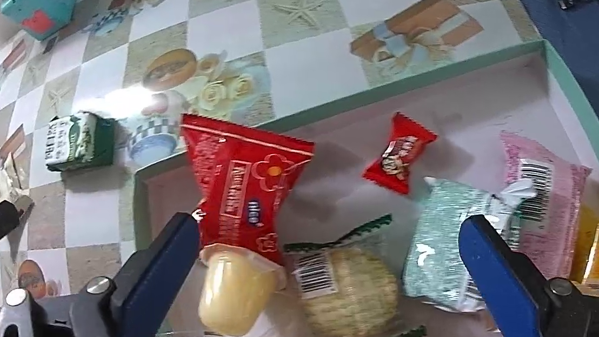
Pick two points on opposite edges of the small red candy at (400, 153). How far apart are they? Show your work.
Physical size: about 4.3 cm
Edge pixels: (383, 187), (417, 123)
Apparent size = sqrt((417 - 383)^2 + (187 - 123)^2) = 72 px
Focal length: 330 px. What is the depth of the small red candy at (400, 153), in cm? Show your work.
Distance = focal length * physical size / apparent size = 330 * 4.3 / 72 = 19.7 cm
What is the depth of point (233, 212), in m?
0.151
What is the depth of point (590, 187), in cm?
16.9
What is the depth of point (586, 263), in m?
0.128
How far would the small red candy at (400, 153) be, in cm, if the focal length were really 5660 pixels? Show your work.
Distance = focal length * physical size / apparent size = 5660 * 4.3 / 72 = 338.0 cm
